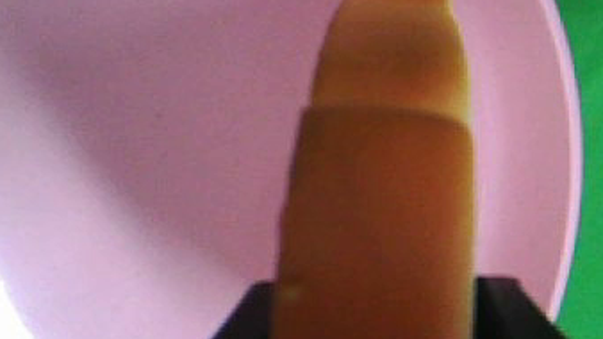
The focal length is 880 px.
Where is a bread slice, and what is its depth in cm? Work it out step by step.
Pixel: (371, 314)
Edges: (278, 266), (472, 279)
Span in the image = sqrt((472 - 278)^2 + (279 - 266)^2) = 194 px
Physical span ≈ 1.8 cm
Depth = focal length * physical span / span in the image = 880 * 1.8 / 194 = 8.2 cm
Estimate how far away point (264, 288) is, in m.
0.114
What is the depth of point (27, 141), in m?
0.169
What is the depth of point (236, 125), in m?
0.191
